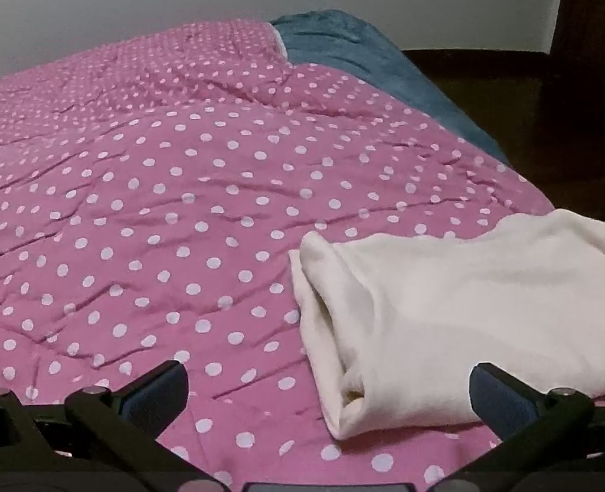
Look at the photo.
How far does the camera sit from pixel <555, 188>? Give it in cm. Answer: Around 144.8 cm.
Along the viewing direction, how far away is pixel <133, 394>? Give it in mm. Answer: I'd say 101 mm.
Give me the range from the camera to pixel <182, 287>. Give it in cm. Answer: 28.9 cm from the camera.
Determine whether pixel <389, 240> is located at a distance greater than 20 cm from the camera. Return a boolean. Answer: True
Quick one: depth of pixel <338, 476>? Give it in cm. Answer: Pixel <338, 476> sits about 17.7 cm away.
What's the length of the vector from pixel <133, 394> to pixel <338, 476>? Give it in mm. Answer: Straight line: 116 mm.
